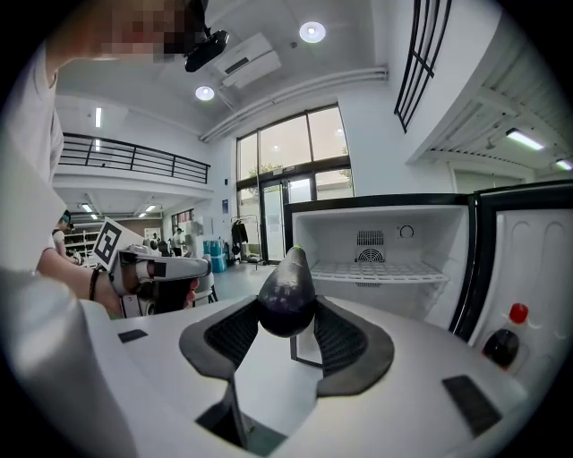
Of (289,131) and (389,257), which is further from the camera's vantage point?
(289,131)

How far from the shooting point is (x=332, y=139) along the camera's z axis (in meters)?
2.946

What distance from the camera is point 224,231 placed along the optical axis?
410.2 cm

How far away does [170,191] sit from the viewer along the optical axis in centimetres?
319.7

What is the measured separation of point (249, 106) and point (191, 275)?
4.591 metres

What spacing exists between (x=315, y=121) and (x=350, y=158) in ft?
5.235

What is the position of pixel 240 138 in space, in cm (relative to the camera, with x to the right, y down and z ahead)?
(-163.8, -320.0, 413.0)

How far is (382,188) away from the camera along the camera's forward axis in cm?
232.9

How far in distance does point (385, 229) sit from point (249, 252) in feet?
13.568

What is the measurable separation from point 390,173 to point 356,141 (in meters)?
1.024

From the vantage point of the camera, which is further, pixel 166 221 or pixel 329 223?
pixel 166 221

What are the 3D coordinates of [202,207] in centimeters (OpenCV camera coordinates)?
(-310.0, -75.8, 450.6)

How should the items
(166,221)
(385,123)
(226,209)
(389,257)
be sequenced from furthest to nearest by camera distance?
1. (166,221)
2. (226,209)
3. (385,123)
4. (389,257)

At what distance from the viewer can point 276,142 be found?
3.595 m

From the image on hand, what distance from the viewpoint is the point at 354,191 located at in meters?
2.635

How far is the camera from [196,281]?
0.174 m

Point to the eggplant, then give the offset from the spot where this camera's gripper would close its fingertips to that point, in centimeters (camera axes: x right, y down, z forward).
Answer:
[287,294], offset (0.8, -1.0, -2.3)

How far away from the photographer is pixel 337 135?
288.3cm
